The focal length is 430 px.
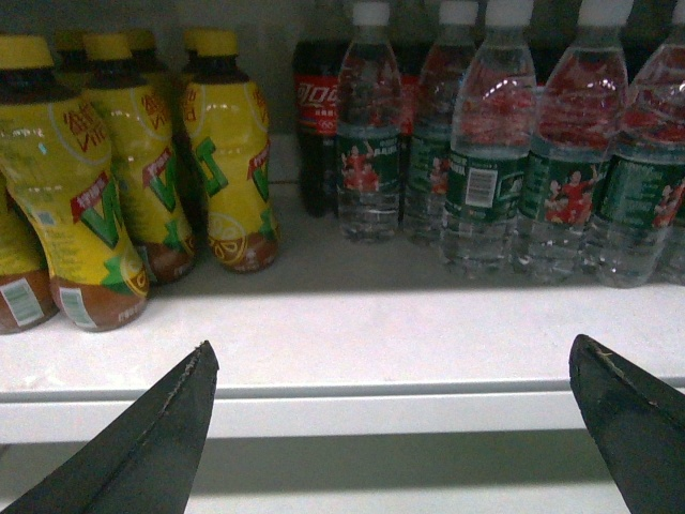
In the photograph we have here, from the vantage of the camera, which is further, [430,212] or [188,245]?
[430,212]

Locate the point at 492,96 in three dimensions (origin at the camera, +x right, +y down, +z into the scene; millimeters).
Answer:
(108, -131, 332)

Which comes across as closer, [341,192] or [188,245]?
[188,245]

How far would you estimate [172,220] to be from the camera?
1.212 feet

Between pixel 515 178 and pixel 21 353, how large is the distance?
15.72 inches

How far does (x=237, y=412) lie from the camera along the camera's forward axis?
0.285 meters

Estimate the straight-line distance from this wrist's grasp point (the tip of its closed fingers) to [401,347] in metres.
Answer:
0.231

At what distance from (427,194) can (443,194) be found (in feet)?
0.060

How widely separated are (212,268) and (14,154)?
0.187m

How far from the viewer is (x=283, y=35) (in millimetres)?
521

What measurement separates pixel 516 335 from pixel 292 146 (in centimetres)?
37.0

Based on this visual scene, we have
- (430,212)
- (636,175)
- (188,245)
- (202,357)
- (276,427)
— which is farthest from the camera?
(430,212)

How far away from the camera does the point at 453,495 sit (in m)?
0.469

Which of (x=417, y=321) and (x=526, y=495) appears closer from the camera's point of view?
(x=417, y=321)

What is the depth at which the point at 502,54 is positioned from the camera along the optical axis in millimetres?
326

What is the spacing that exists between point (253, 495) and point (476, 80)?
46.4 cm

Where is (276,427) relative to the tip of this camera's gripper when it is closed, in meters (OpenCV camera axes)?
(-0.060, 0.085, 0.189)

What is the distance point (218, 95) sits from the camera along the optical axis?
0.326 metres

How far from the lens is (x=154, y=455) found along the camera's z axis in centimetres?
7.3

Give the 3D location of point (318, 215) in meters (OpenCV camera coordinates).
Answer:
(-0.041, -0.062, 0.518)

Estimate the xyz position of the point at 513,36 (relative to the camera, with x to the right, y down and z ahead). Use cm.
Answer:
(12.0, -17.3, 32.2)

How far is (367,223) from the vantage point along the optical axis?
1.475 ft

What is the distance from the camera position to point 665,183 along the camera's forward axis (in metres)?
0.336

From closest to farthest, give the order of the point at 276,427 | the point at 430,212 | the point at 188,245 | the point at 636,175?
the point at 276,427 < the point at 636,175 < the point at 188,245 < the point at 430,212

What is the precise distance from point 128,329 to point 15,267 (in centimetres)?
8.7

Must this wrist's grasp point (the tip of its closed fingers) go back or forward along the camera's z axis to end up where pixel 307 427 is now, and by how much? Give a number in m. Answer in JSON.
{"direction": "forward", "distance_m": 0.190}

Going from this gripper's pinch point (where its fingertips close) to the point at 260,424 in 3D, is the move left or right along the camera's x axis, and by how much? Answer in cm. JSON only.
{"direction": "left", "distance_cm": 7.0}
